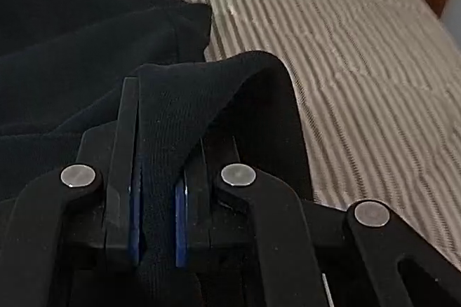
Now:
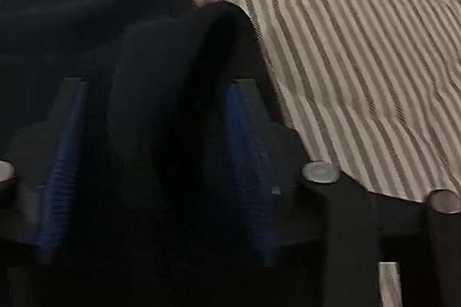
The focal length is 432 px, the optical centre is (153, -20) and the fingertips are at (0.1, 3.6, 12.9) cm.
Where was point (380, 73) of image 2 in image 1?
[372, 161]
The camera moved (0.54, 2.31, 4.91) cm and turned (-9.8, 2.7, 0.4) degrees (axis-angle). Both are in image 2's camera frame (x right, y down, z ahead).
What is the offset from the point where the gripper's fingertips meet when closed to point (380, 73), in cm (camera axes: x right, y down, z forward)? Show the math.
Match in image 1: (372, 161)
Lens distortion: too large to triangulate
Estimated depth ≈ 21.1 cm
Right of the camera ≈ 12.6 cm
Down from the camera ≈ 5.1 cm
Offset = (right, down, depth) - fingertips = (12.6, 5.1, 21.1) - (0.1, 3.6, 12.9) = (12.5, 1.5, 8.2) cm
Between the fingers? no
